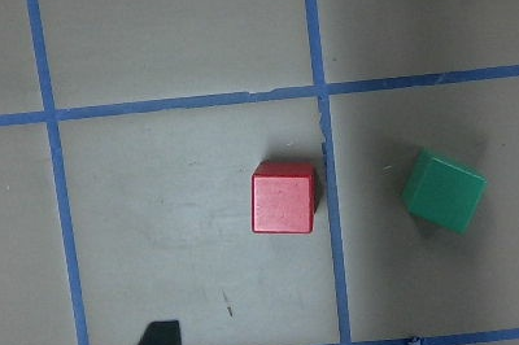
Jaw opening for the red block located at (282, 184)?
1. 11.2cm
2. 3.3cm
3. 5.0cm
4. 7.5cm
3

